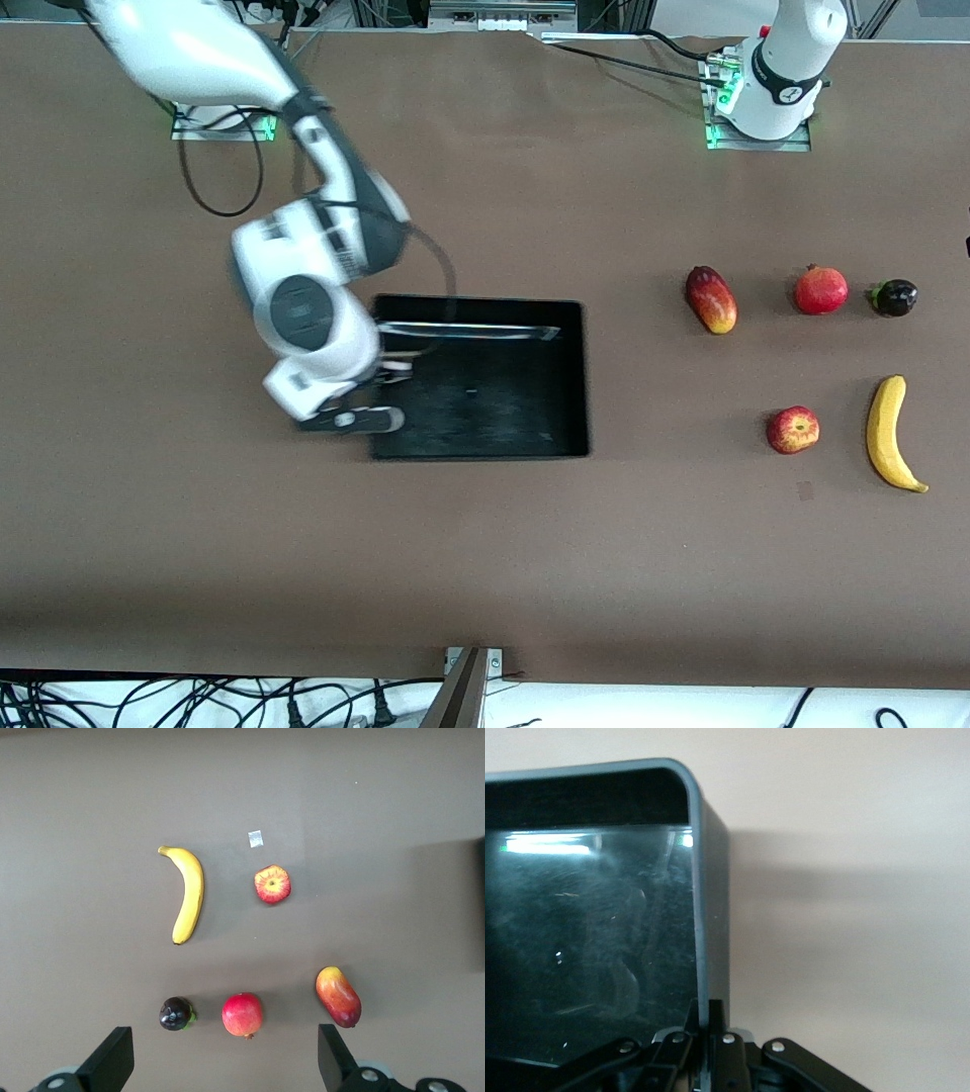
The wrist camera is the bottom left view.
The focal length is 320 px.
Operator: depth of the table at (x=225, y=1056)
I need it in cm.
Robot: 63.9 centimeters
Operator: What's the z-distance of the spot at pixel (x=440, y=968) from the camera? I need it in cm.
Robot: 59.9 centimeters
Operator: Please report the distance between the lens and the spot at pixel (x=127, y=762). I need it in cm.
Robot: 60.9 centimeters
Operator: Need the farther of the spot at pixel (x=114, y=1037) and the spot at pixel (x=108, y=1001) from the camera.
Robot: the spot at pixel (x=108, y=1001)
Operator: How much distance separates the camera from the spot at pixel (x=153, y=970)? I need it in cm.
Robot: 63.6 centimeters
Operator: How far back from the lens is the spot at pixel (x=94, y=941)? I need it in cm.
Robot: 63.9 centimeters
Operator: Looking at this photo, what's the depth of the spot at pixel (x=372, y=1023)? I need it in cm.
Robot: 61.5 centimeters
